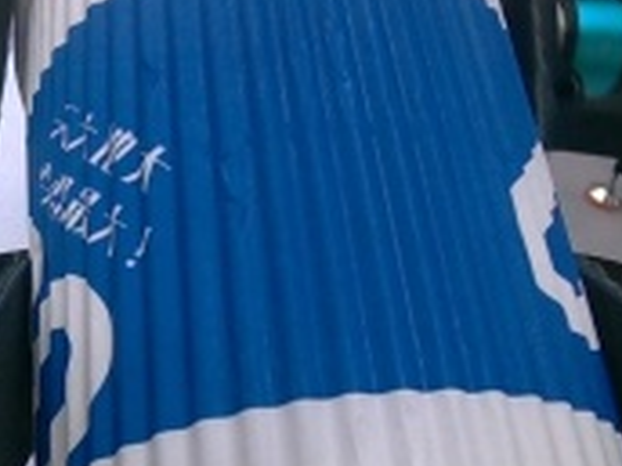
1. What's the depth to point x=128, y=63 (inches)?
roughly 3.4 in
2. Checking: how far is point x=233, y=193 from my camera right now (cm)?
roughly 7.8 cm
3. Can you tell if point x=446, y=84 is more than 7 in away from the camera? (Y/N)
N
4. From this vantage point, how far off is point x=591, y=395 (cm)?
roughly 8.0 cm
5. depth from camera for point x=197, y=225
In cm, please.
roughly 7.6 cm
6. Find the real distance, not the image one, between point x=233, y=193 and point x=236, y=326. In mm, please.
roughly 14 mm
